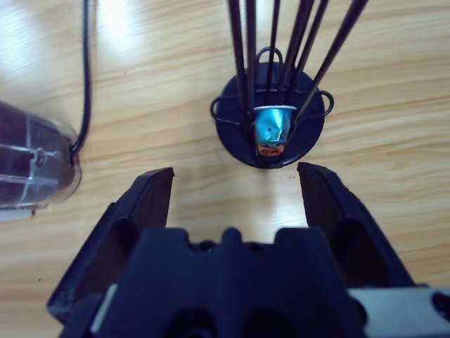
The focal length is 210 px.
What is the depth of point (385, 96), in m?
0.21
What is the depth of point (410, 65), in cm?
20.8
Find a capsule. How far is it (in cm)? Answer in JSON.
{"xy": [271, 130], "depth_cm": 15.0}
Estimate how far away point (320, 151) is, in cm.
21.2
